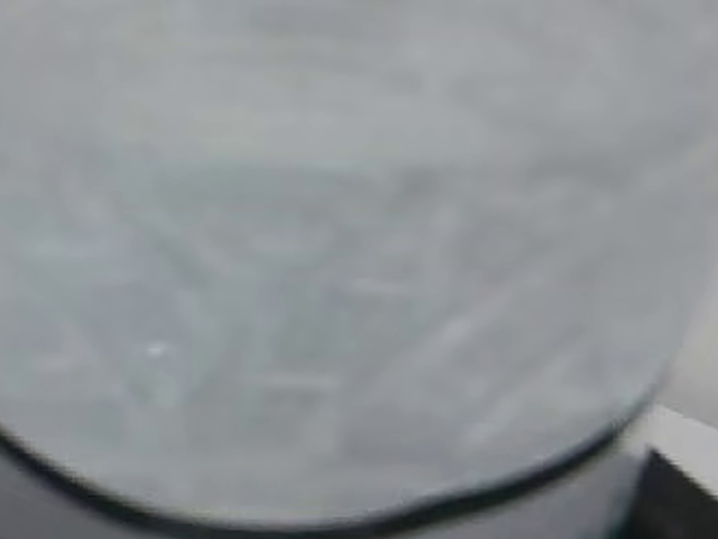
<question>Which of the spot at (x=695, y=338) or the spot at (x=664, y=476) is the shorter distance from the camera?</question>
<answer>The spot at (x=664, y=476)</answer>
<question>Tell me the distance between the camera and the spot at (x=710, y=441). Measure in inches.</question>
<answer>17.5 in</answer>
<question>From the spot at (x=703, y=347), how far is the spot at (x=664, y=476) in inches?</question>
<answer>14.9 in</answer>
